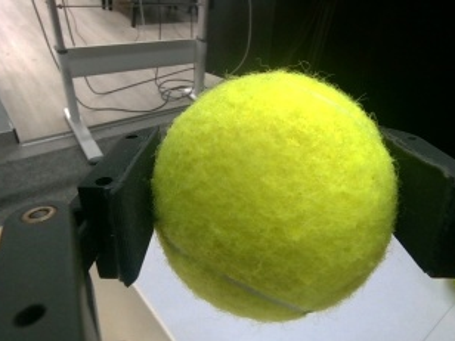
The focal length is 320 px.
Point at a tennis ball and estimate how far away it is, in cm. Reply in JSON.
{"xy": [274, 182], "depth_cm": 7.6}
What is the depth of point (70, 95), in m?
1.581
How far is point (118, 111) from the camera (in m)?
1.921
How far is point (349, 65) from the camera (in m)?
1.491
